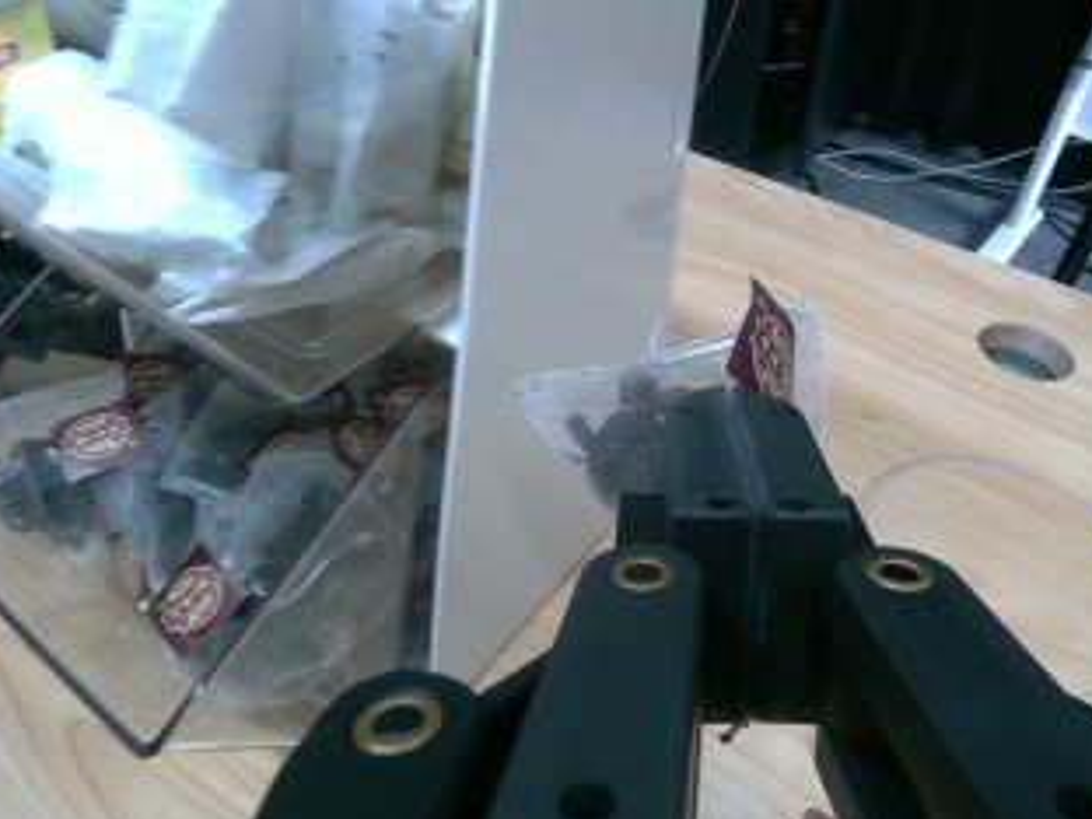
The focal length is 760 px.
[request] Would the red tag at (201, 600) make it through a 0.3 inches-wide passage? Answer yes or no.
[reply] No.
